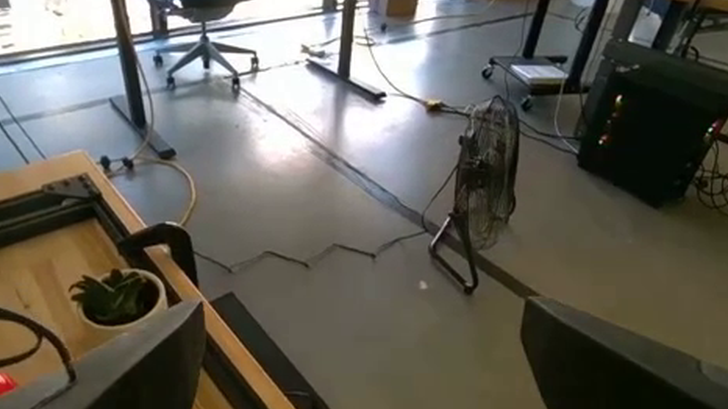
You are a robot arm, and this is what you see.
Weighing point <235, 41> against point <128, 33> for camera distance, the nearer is point <128, 33>.
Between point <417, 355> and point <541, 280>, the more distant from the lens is point <541, 280>.
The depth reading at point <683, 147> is 2.4 metres.
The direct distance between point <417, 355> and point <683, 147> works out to 1.7 metres.
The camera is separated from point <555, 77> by 3.3 metres.
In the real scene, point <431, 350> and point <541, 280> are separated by 0.6 metres, point to point.
